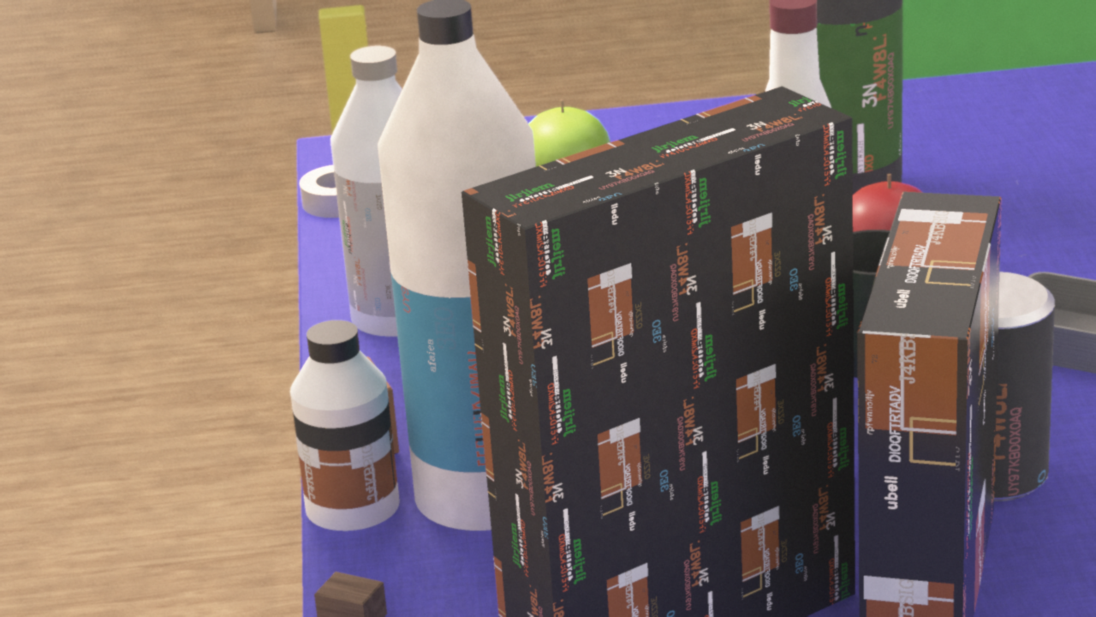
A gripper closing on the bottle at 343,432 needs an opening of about 0.2 feet.
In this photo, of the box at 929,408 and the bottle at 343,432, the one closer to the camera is the box.
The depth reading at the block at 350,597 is 4.4 feet.
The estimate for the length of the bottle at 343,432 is 0.4 feet.
